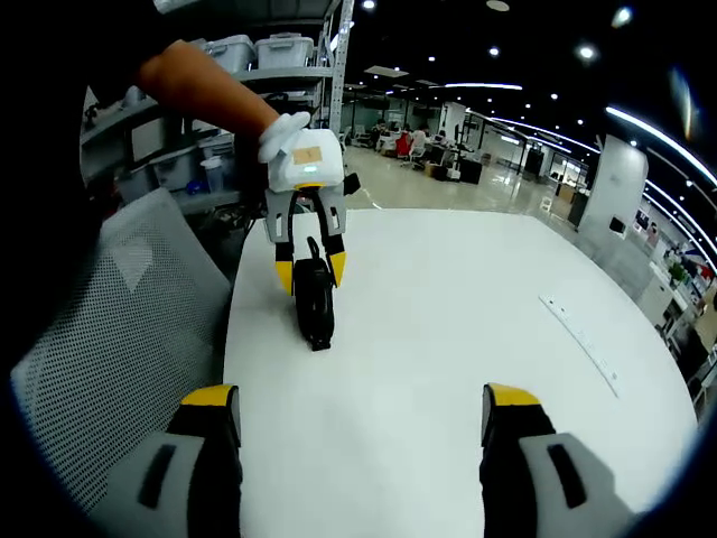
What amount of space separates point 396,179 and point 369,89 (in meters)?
3.646

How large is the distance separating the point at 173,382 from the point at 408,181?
14.041 feet

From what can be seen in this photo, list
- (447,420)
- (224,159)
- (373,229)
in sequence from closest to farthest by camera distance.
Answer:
(447,420), (373,229), (224,159)

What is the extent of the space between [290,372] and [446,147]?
5.210 meters

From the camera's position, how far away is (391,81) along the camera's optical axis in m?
4.765

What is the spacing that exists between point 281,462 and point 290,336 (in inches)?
6.45

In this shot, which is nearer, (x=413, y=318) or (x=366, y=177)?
(x=413, y=318)

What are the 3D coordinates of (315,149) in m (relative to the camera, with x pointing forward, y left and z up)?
(0.193, 0.043, 0.117)

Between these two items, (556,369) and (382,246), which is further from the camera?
(382,246)

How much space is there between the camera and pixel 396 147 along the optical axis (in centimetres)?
499.0

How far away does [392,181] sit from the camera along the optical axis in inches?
149.85

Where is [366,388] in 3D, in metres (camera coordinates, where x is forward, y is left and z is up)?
(0.246, -0.005, -0.126)

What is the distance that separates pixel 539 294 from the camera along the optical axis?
0.410m

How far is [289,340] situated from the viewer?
290 mm

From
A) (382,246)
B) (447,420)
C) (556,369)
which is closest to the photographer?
(447,420)

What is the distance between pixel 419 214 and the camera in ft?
2.206

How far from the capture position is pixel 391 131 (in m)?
5.208

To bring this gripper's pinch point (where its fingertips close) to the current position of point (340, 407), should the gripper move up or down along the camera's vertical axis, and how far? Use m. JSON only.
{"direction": "down", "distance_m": 0.077}

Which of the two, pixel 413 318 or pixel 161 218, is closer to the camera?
pixel 161 218

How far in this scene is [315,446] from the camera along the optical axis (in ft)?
0.609

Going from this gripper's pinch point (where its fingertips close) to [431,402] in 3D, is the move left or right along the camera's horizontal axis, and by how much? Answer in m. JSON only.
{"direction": "right", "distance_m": 0.075}

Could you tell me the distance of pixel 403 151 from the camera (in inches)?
188.14

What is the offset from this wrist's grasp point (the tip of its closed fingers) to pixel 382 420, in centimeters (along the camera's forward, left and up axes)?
(9.0, -1.7, -8.9)

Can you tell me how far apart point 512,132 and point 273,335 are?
7050 millimetres

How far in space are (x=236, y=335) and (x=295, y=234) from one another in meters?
0.291

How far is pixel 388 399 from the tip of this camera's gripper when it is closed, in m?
0.135

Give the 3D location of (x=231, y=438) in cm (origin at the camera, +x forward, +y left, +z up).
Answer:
(6.8, 5.3, -6.6)
